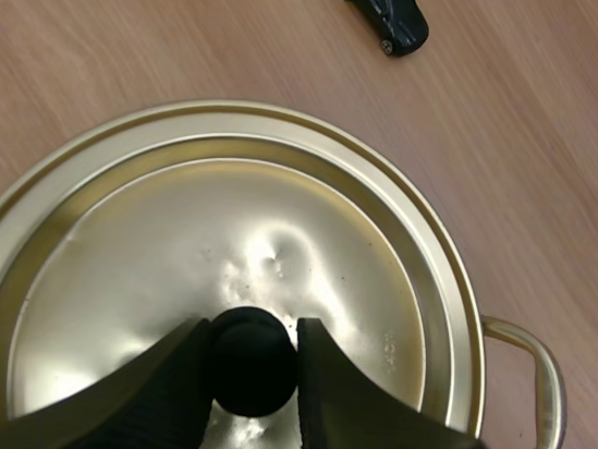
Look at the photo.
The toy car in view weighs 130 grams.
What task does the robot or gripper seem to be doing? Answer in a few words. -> Lifting or placing a lid
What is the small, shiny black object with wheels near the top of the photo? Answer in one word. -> Car
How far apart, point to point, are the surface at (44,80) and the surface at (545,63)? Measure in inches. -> 12.1 inches
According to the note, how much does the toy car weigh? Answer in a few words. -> 130 grams
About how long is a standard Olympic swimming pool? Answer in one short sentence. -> An Olympic swimming pool is 50 metres long.
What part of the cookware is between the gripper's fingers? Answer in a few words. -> The lid's round black knob
